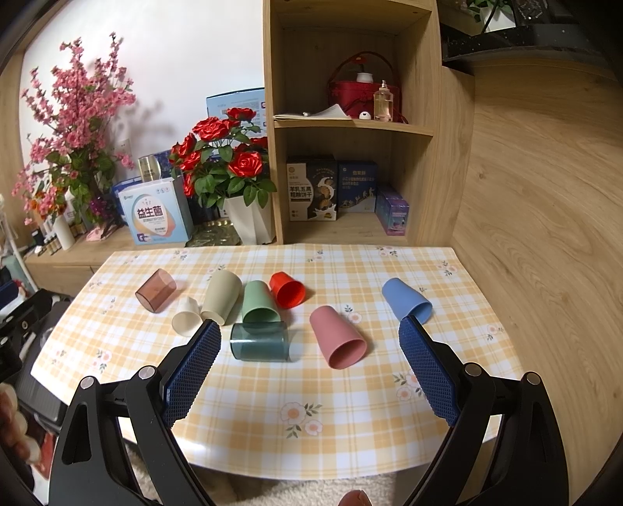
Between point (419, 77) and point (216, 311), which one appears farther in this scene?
point (419, 77)

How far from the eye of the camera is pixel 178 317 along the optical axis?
1.372 feet

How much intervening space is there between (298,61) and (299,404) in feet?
3.302

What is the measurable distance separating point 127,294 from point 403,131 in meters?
0.875

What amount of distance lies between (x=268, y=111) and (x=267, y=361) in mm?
548

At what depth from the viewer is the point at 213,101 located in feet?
2.329

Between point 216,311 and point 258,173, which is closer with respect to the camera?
point 216,311

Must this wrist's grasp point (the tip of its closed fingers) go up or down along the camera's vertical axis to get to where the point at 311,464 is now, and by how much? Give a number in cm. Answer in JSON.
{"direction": "down", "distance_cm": 25.4}

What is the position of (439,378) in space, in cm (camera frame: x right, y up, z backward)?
(4.8, -4.4, -7.0)

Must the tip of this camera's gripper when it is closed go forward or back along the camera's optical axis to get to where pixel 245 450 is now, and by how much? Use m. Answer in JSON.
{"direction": "forward", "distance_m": 0.132}

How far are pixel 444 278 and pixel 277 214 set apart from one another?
49.3cm

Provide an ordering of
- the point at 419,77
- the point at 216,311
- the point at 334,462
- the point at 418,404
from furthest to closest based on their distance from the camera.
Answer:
the point at 419,77
the point at 216,311
the point at 418,404
the point at 334,462

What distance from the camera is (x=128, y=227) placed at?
38.53 inches

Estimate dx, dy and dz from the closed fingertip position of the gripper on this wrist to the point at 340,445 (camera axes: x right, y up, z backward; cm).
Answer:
(4.7, -23.6, -14.1)

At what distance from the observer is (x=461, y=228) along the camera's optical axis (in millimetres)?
621

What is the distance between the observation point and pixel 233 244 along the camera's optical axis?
787mm

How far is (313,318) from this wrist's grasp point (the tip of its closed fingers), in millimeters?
310

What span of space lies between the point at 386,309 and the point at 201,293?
437mm

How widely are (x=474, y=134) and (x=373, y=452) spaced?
760 mm

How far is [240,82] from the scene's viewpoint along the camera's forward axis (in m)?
0.738

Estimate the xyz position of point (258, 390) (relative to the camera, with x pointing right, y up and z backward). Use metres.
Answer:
(-0.081, -0.220, -0.352)

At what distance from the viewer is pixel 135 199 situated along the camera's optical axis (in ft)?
2.330

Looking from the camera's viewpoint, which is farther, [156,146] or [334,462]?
[156,146]

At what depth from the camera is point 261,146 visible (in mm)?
640

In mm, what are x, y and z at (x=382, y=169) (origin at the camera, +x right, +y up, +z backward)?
(310, 367, -910)

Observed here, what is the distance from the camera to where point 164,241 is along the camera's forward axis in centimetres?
81.3

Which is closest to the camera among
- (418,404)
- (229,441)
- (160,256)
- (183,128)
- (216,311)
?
(229,441)
